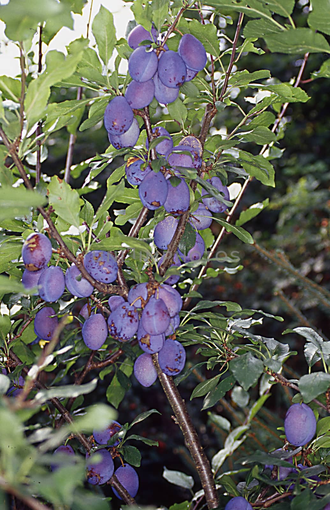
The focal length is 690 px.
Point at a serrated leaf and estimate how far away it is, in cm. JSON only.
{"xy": [104, 33], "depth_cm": 69.9}
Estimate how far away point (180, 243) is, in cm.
75.6
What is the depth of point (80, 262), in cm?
69.3
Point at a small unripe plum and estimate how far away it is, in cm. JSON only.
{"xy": [300, 425], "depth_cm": 69.5}
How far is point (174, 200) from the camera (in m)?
0.710
